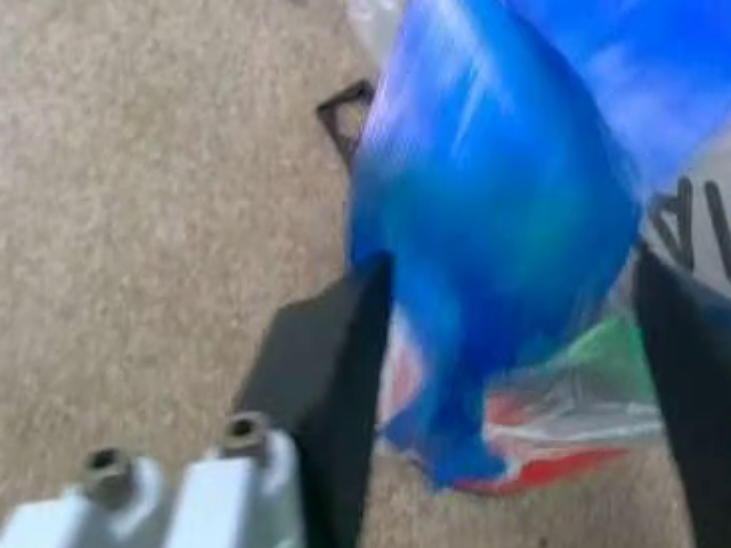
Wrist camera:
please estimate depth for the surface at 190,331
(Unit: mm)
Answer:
409 mm
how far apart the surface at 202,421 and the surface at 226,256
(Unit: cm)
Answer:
8.1 cm
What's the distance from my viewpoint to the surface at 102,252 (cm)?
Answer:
41.3 cm
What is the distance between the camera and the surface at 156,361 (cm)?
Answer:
40.0 cm
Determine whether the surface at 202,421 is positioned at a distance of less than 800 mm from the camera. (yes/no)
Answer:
Yes
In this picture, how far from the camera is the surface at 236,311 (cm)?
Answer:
41.8 cm
